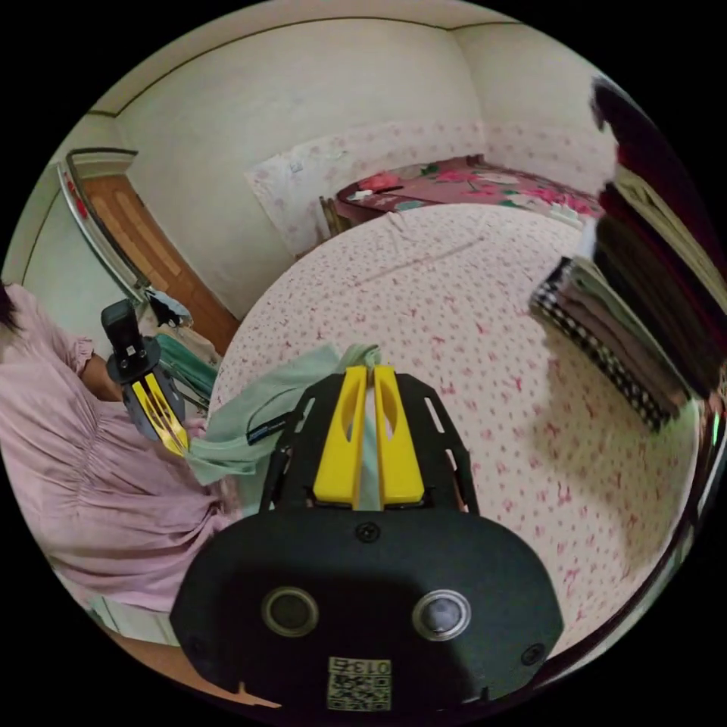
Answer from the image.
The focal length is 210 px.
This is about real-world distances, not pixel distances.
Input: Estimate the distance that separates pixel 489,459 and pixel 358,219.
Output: Best guess: 172 cm.
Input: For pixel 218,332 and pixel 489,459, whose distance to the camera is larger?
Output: I'd go with pixel 218,332.
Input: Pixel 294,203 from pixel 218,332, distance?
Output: Roughly 127 cm in a straight line.
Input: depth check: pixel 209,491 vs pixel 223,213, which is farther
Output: Probably pixel 223,213.
